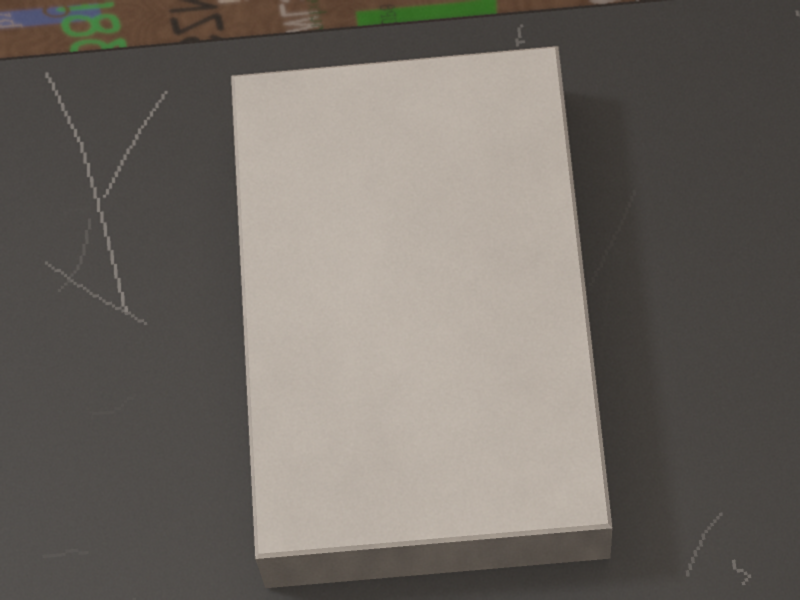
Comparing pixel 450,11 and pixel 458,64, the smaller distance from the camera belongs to pixel 458,64.
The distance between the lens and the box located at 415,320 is 53.4 cm.
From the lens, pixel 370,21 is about 106.3 cm away.
